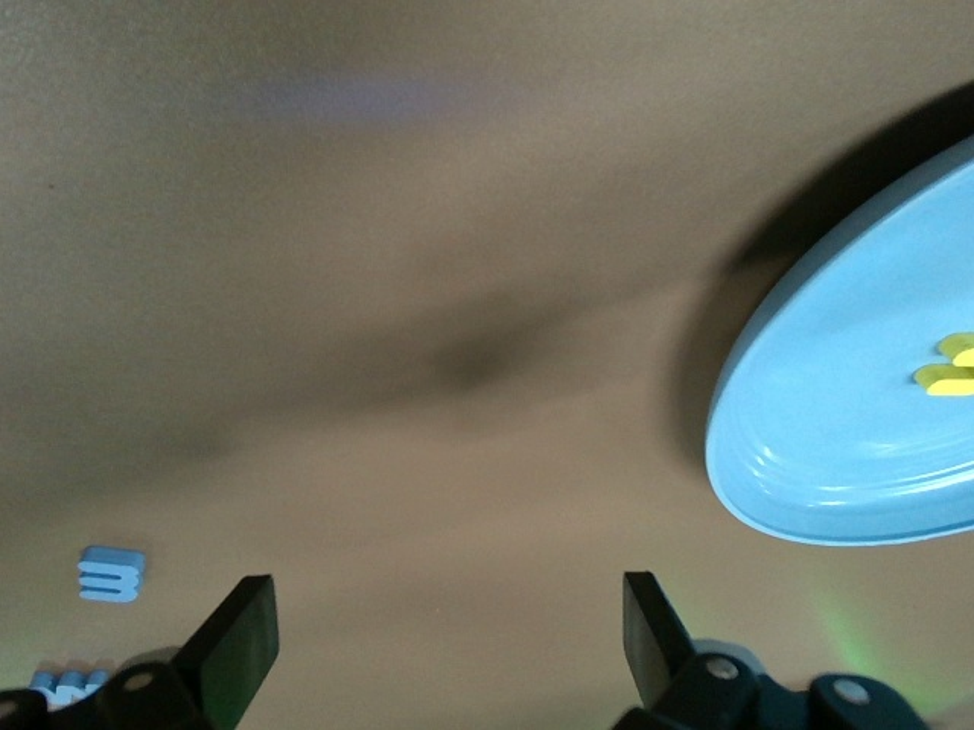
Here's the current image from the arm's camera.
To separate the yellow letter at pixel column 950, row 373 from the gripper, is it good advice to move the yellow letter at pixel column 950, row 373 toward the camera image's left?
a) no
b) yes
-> a
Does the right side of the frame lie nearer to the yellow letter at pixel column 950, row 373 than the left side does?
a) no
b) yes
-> b
